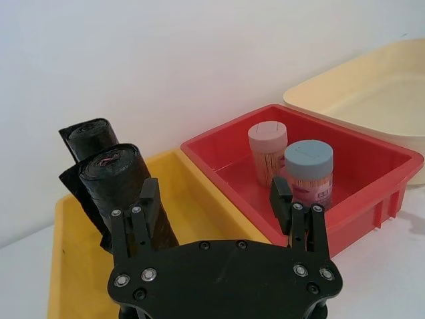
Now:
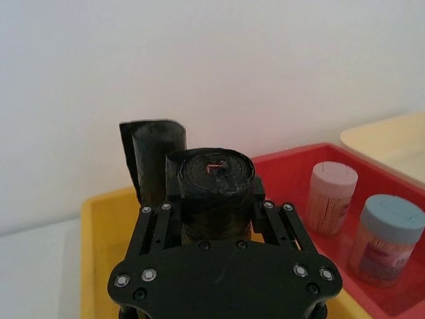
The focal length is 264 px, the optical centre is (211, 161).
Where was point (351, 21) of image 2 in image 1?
out of view
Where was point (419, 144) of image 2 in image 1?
[369, 85]
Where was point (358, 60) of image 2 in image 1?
[287, 20]
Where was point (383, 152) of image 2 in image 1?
[333, 100]
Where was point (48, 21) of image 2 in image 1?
out of view
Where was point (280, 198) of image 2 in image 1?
[237, 164]
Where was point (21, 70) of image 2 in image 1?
out of view
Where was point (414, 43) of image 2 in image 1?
out of view
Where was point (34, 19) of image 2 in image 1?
out of view
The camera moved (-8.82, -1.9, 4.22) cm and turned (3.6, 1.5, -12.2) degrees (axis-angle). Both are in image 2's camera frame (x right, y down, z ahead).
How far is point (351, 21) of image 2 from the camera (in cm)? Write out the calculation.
Same point in image 1: out of view, so can't triangulate
Estimated depth ≈ 43.7 cm
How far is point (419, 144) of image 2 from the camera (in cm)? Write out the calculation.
Same point in image 1: (369, 85)
Lens distortion: small
Without the rotation = (369, 85) rotated by (-3.6, -1.5, 12.2) degrees = (368, 137)
Parallax in x = 368 - 419 = -51 px
Pixels from centre = 368 - 211 = 157 px
Depth = (focal length · move right - pixels from centre · move ahead) / parallax = (264 · (-8.82) - 157 · 4.22) / (-51) = (-2328.48 - 662.54) / (-51) = -2991.02 / (-51) = 58.6 cm
